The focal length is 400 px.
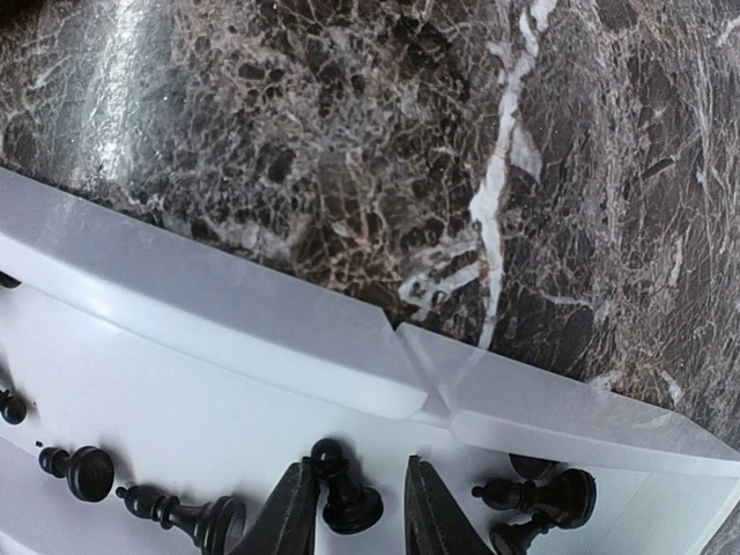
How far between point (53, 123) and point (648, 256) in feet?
0.548

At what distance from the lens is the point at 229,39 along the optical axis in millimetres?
74

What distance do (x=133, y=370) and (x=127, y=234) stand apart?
3.6cm

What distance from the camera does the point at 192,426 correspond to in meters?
0.088

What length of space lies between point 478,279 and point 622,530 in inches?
5.12

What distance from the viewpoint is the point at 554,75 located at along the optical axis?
0.084 meters

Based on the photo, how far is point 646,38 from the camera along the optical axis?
83 mm

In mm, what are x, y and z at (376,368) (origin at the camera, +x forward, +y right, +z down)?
(52, 2, 12)

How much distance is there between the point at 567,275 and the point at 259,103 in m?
0.087

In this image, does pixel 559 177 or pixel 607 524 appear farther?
pixel 607 524

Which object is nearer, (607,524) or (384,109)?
(384,109)

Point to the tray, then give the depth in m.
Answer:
(231, 335), 0.046 m

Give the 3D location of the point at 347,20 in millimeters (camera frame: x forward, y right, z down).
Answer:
(76, -3, -58)

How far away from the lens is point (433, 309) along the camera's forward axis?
0.305ft

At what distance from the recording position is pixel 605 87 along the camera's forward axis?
0.280 ft

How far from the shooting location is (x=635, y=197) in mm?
93

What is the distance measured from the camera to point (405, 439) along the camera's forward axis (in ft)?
0.310

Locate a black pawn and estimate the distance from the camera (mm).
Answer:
(346, 494), 91 mm
